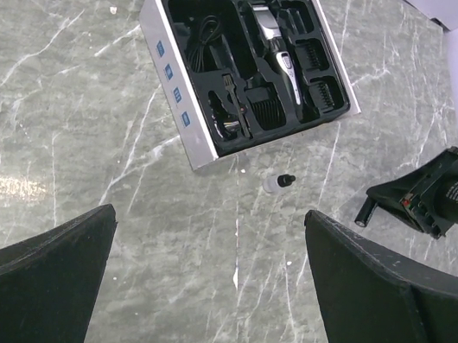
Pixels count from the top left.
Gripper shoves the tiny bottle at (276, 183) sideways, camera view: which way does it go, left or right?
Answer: right
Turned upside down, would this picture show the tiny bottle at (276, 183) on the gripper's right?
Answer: no
